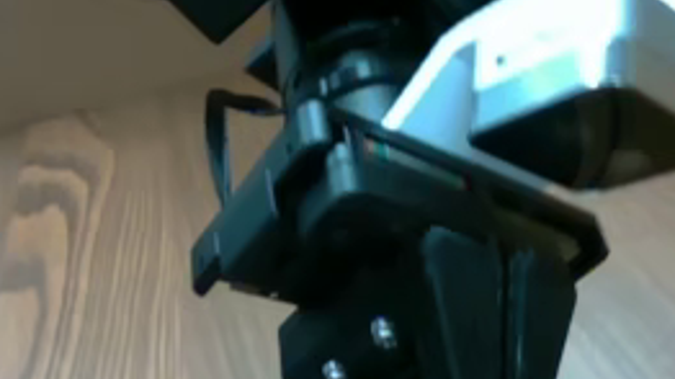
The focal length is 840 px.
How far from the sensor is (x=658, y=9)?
0.513ft

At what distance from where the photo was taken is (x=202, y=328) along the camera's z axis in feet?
2.029

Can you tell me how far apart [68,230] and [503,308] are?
25.49 inches

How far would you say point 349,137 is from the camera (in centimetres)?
19.2

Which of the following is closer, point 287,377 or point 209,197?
point 287,377

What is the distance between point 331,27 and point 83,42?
2.475 feet

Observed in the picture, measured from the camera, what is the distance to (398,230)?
0.187m

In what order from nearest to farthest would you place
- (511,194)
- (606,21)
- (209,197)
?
(606,21), (511,194), (209,197)

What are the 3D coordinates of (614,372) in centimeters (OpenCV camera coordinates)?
(17.2, 11.3, 49.4)

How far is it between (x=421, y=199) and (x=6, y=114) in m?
0.875

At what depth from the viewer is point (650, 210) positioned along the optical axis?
2.043 feet

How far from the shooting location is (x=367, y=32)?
25.0cm

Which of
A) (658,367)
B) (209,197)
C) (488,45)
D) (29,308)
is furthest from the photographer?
(209,197)

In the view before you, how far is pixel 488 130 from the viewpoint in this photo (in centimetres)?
17.3

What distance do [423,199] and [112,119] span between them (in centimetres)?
81.9

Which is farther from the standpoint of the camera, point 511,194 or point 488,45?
point 511,194

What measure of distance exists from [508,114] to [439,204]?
0.033m

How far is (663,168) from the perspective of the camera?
0.572 feet

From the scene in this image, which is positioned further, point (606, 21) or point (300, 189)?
point (300, 189)

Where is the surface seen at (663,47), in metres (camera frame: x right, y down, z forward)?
(0.061, -0.027, 0.155)

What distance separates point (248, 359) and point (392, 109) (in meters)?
0.401

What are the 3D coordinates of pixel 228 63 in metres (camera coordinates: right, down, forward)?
(-0.123, -0.143, 1.007)

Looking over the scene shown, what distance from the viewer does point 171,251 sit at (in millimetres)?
714
